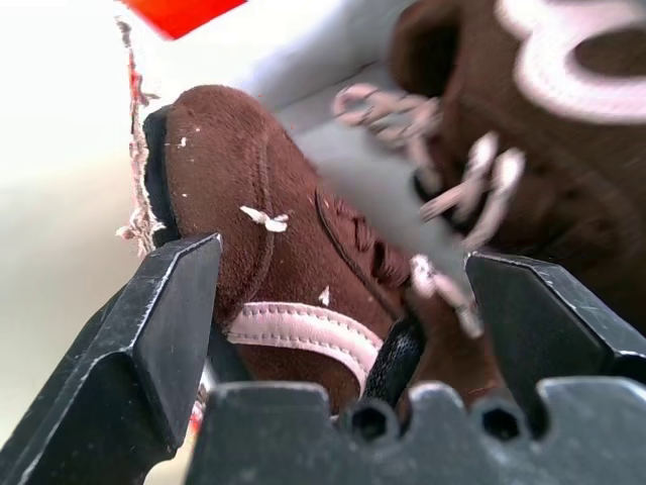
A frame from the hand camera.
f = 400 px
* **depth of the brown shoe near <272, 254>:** 4.2 in
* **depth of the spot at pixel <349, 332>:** 3.9 in
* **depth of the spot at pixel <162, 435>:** 2.6 in
